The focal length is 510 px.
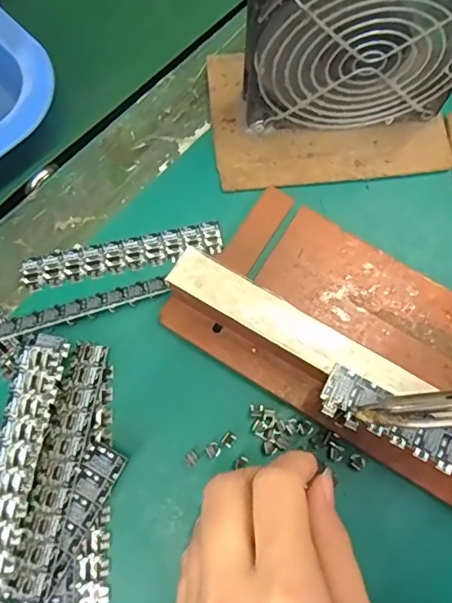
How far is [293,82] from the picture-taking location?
260mm

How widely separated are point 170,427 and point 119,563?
0.063 meters

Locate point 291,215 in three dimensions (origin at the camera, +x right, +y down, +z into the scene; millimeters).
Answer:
(37, -50, 289)

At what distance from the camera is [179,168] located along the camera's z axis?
0.305m

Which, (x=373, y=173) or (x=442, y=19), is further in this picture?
(x=373, y=173)

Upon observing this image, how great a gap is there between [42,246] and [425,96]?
0.767 feet

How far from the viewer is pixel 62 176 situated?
30.6 centimetres

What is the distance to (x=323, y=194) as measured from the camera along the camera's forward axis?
0.296 meters

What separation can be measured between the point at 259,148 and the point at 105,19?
15.4 cm

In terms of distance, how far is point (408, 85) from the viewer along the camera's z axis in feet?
0.874

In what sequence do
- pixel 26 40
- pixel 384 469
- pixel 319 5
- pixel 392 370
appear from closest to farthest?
pixel 319 5
pixel 392 370
pixel 384 469
pixel 26 40

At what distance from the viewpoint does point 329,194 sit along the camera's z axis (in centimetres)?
29.6

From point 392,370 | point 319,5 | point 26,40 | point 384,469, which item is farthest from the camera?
point 26,40

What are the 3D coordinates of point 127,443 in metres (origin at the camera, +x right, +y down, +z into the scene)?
(-0.048, 0.069, 0.265)

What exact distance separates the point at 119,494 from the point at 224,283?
113mm

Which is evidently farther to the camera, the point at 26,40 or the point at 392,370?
the point at 26,40

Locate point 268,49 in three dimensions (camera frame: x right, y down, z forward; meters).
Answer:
(0.020, -0.120, 0.236)

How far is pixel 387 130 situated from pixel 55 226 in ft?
0.680

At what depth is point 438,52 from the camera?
242mm

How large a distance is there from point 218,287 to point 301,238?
6.8 cm

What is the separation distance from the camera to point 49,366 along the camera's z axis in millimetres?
254

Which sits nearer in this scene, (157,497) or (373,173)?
(157,497)

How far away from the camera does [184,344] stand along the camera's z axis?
0.276m
